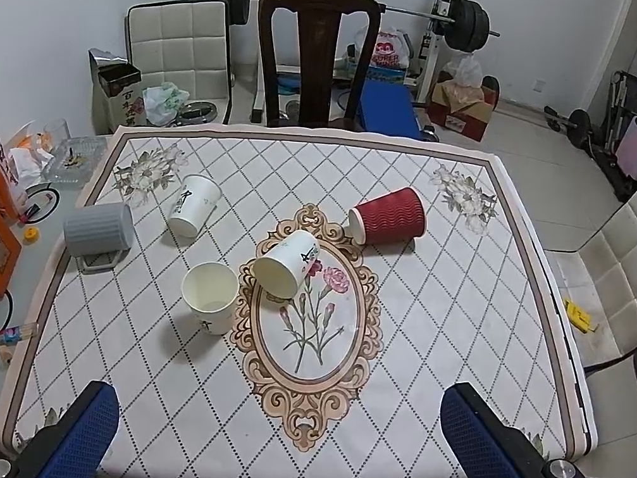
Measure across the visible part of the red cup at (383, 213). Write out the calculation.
True span ≈ 7.4 cm
Endpoints: (378, 198), (393, 242)
Apparent span = √((393 − 378)² + (242 − 198)²) = 46 px
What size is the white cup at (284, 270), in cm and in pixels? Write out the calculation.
True span ≈ 10.3 cm
Endpoints: (262, 287), (319, 245)
Apparent span = √((319 − 262)² + (287 − 245)²) = 71 px
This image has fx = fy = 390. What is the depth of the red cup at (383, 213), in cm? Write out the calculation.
Distance = focal length × true span ÷ apparent span = 390 × 7.4 ÷ 46 = 62.7 cm
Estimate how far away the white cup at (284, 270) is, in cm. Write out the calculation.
Distance = focal length × true span ÷ apparent span = 390 × 10.3 ÷ 71 = 56.6 cm
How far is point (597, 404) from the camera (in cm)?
110.7
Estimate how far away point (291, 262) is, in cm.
53.2
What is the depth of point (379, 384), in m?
0.499
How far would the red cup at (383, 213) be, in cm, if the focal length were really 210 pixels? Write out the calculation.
Distance = focal length × true span ÷ apparent span = 210 × 7.4 ÷ 46 = 33.8 cm
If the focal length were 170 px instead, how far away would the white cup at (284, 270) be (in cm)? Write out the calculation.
Distance = focal length × true span ÷ apparent span = 170 × 10.3 ÷ 71 = 24.7 cm
